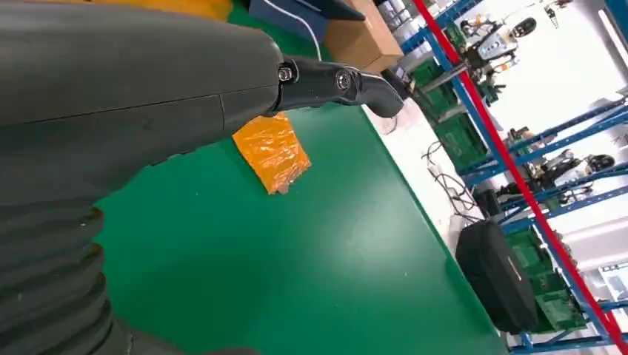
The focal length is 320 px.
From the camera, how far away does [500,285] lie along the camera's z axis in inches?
32.54

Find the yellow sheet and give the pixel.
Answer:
[273, 151]
